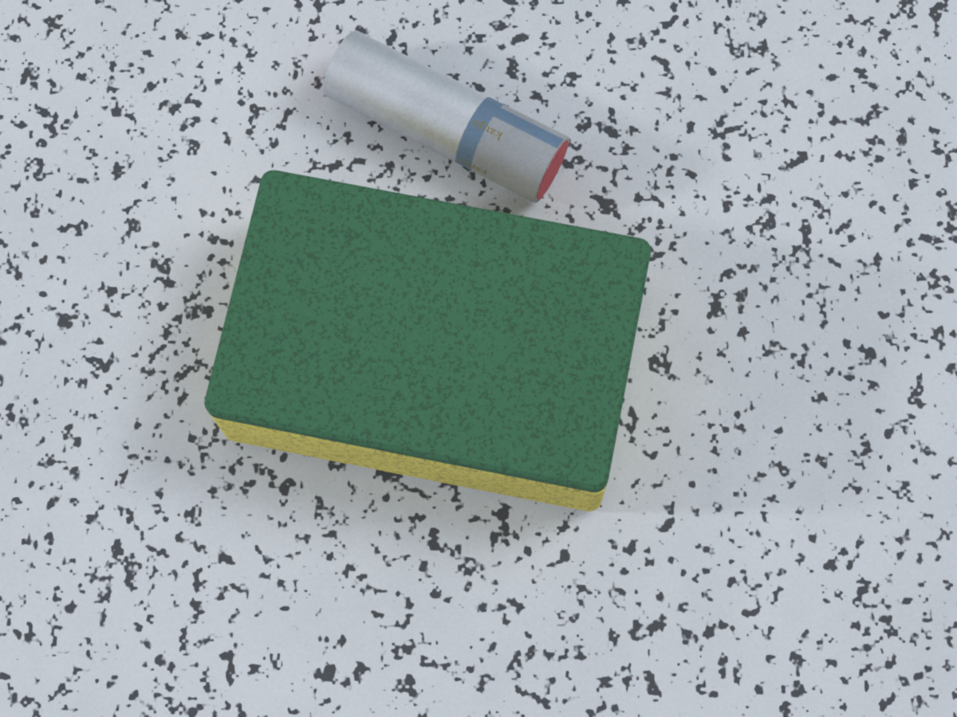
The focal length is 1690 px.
The image puts the point at column 216, row 135 at a depth of 49.7 cm.
The camera sees the point at column 528, row 176 at a depth of 47.3 cm.
The z-distance from the camera to the point at column 793, row 414 is 47.2 cm.
The camera sees the battery @ column 445, row 115 at a depth of 47.5 cm.
